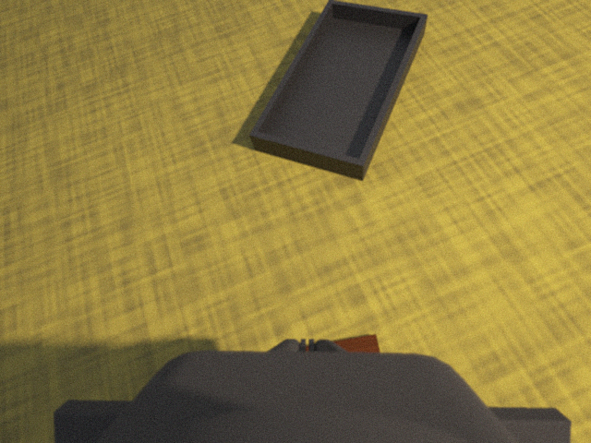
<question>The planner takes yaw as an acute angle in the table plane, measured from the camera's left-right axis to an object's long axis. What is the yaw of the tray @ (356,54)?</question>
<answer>66 degrees.</answer>
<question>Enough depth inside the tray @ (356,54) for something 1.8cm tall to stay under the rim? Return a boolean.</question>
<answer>False</answer>
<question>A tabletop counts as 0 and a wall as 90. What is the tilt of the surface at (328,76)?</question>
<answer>0 degrees.</answer>
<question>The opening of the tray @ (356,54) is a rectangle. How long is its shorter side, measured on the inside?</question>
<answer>6.5cm.</answer>
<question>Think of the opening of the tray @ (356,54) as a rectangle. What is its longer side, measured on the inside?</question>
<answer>12.6cm.</answer>
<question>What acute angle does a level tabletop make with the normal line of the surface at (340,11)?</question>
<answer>0 degrees.</answer>
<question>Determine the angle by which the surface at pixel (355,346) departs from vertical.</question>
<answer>90 degrees.</answer>
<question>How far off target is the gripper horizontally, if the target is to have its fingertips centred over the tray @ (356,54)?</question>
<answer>18.3cm.</answer>
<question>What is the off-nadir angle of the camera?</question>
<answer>29 degrees.</answer>
